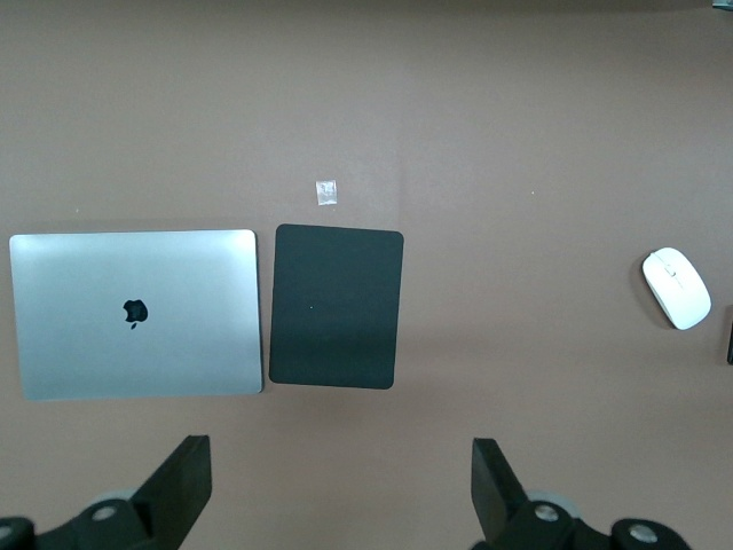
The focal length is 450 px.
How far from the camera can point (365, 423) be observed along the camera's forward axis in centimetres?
59.2

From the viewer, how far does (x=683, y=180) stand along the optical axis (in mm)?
577

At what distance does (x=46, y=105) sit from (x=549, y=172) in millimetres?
637

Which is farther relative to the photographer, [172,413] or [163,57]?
[172,413]

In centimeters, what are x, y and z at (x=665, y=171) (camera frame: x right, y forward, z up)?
(38.7, 57.5, 14.2)

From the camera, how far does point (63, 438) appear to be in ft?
1.905

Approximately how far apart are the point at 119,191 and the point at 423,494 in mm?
562

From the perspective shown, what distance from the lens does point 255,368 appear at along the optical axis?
22.53 inches

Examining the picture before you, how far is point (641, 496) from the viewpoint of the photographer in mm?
614

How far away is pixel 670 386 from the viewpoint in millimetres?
601

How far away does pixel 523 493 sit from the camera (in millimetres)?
117

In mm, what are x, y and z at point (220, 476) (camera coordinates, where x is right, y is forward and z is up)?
(-201, 592, -263)

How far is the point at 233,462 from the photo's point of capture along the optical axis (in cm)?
59.1

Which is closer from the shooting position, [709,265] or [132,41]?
[132,41]

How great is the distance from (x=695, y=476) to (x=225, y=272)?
69.9 cm

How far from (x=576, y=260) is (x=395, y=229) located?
0.796 ft

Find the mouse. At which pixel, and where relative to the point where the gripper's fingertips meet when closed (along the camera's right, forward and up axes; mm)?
(676, 288), offset (407, 406, 52)
